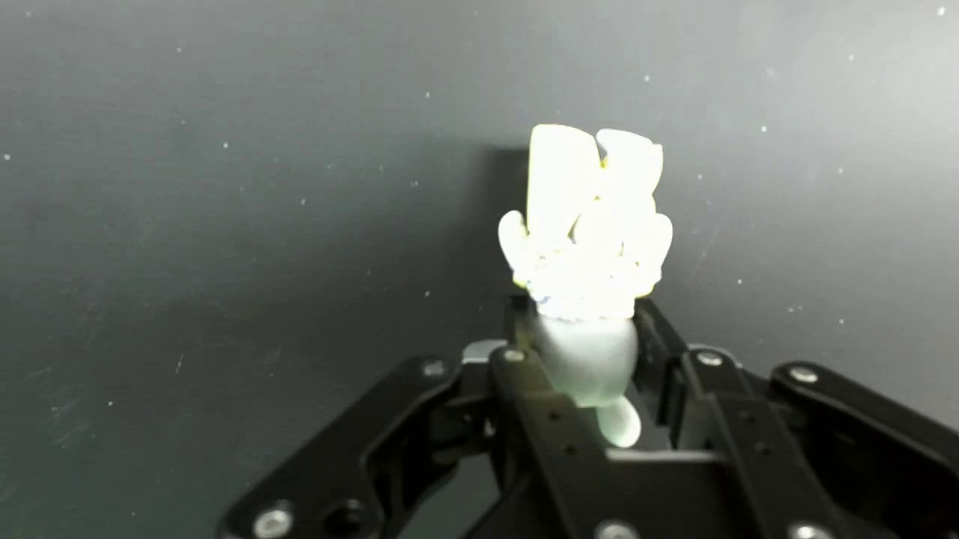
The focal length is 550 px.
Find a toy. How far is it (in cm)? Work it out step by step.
Pixel: (588, 232)
Endpoints: (512, 270), (649, 293)
Size in pixels = sqrt((649 - 512)**2 + (293 - 270)**2) = 139 px
Real size ~ 4.1 cm
Depth = focal length * real size / size in pixels = 550 * 4.1 / 139 = 16.2 cm
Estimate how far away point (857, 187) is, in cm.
20.7
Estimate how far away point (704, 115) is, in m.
0.192
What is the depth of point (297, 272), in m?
0.192
